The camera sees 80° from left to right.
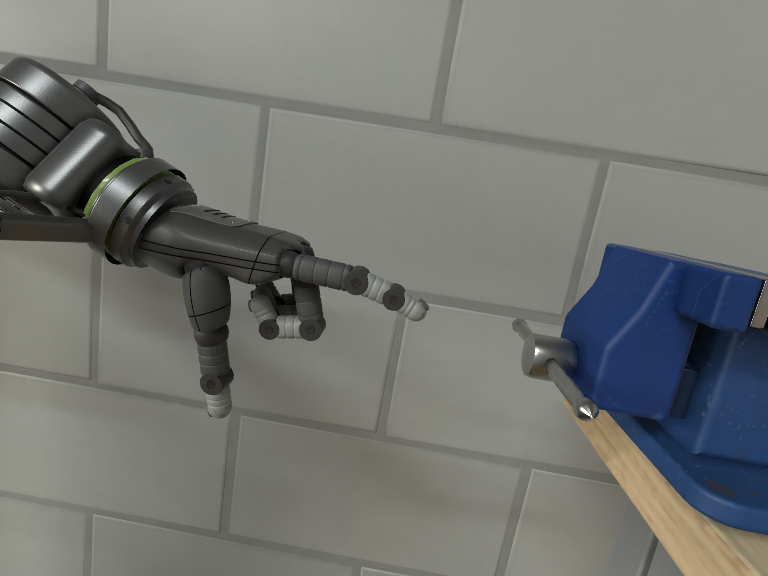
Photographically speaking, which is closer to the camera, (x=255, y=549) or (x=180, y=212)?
(x=180, y=212)

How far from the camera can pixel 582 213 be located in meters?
0.60

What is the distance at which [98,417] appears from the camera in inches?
28.08

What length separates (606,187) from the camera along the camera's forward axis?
1.947ft

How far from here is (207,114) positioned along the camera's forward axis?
611 millimetres

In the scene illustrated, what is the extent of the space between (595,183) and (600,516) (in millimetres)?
493

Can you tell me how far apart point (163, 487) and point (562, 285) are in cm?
68.8

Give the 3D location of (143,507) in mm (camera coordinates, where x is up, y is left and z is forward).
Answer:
(-357, 391, 741)

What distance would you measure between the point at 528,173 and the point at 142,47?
533mm

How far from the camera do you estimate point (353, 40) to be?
1.903 ft

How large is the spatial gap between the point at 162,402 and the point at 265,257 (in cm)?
57.6

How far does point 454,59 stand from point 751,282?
1.532ft

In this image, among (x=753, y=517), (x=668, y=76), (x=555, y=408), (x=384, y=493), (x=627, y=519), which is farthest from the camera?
(x=384, y=493)

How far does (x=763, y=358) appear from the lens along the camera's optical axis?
0.835 feet

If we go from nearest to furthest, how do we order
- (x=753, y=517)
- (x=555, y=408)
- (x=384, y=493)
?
(x=753, y=517) → (x=555, y=408) → (x=384, y=493)

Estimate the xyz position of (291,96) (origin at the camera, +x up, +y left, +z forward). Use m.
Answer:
(0.251, 0.121, 0.599)

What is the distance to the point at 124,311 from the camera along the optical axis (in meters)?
0.67

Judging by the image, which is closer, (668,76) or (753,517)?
(753,517)

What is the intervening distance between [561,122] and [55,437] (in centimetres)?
88.5

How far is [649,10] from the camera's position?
550 mm

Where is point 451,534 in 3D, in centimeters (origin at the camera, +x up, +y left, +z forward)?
(-38.6, -10.6, 71.3)

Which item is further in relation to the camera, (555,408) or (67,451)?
(67,451)

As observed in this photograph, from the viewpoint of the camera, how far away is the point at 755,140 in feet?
1.87
